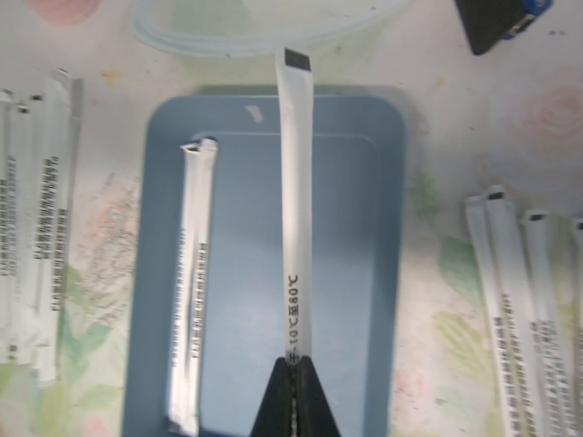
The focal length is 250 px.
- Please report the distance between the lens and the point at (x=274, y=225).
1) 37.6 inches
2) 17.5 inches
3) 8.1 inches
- 3) 8.1 inches
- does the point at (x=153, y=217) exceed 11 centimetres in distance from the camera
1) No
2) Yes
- 2) Yes
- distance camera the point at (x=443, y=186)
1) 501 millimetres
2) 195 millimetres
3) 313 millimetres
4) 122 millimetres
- 2) 195 millimetres
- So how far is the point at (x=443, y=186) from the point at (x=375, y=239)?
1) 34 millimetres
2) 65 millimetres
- 2) 65 millimetres
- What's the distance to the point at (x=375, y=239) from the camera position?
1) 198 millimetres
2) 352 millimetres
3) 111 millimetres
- 1) 198 millimetres
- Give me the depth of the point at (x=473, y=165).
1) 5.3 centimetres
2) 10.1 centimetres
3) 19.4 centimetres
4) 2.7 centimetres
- 3) 19.4 centimetres
